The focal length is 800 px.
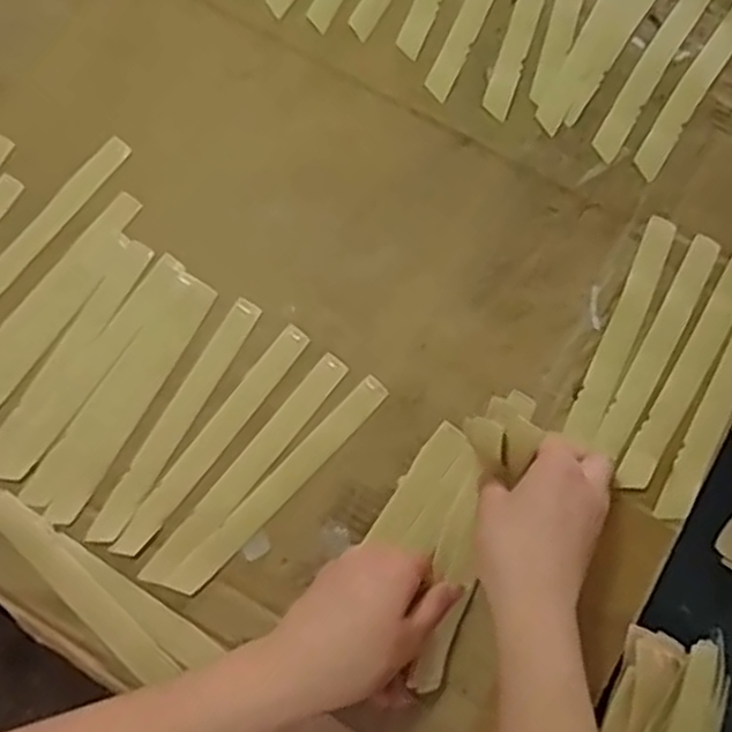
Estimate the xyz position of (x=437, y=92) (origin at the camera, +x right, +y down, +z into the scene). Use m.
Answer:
(0.051, -0.196, 0.566)

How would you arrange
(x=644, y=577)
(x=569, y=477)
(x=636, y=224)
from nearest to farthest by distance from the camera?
(x=569, y=477)
(x=644, y=577)
(x=636, y=224)

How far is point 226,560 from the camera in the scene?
0.503 m

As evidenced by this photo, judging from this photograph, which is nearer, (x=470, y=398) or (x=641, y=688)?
(x=641, y=688)

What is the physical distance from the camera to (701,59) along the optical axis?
55.3 cm

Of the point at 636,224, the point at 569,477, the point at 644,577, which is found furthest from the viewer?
the point at 636,224

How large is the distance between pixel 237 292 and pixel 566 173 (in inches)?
9.50

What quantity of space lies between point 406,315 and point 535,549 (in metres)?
0.186

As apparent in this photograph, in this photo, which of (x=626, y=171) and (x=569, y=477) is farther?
(x=626, y=171)

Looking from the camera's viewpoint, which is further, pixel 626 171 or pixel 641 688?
pixel 626 171

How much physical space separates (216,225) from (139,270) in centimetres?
6.0

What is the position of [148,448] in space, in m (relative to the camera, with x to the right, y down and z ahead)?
(-0.138, 0.052, 0.524)

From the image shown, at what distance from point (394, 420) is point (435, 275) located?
102 mm

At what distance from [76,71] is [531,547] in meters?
0.464

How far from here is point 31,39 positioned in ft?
1.949

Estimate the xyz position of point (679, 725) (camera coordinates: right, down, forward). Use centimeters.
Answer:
(17.4, 19.8, 44.6)

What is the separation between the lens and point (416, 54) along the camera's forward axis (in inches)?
22.48

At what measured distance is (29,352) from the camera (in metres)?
0.543

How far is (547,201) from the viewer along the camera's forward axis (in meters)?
0.545

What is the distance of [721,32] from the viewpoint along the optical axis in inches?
21.94

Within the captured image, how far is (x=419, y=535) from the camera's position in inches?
19.60

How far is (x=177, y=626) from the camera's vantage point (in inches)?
19.51

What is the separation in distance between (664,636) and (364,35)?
0.454 metres
